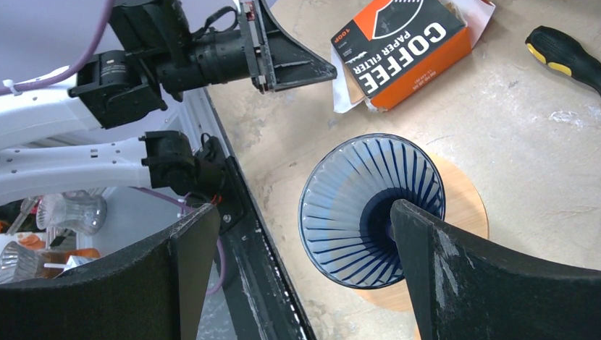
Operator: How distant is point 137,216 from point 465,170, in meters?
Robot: Approximately 0.682 meters.
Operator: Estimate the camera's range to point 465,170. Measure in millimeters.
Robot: Approximately 349 millimeters.
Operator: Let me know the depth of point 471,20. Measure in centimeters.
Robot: Approximately 36.0 centimeters.
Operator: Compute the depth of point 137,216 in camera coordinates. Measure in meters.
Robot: Approximately 0.722 meters.
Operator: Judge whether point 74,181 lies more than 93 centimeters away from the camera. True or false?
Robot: False.
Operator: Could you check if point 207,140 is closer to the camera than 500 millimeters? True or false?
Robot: False.
